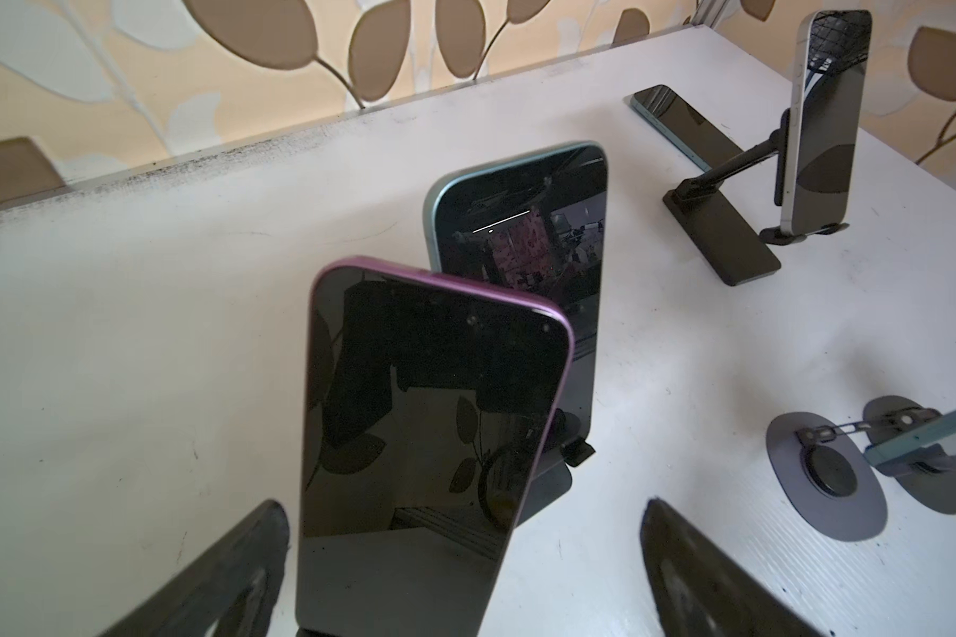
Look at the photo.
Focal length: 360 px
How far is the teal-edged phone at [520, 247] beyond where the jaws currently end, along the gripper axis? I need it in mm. 56 millimetres.
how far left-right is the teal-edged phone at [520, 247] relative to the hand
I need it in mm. Right: 18 millimetres.
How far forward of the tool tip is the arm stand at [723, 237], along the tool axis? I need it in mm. 287 millimetres.
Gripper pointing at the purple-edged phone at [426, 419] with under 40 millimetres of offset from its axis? Yes.
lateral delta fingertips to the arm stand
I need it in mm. Right: 257 millimetres.
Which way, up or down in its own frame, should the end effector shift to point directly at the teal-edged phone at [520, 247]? Up.
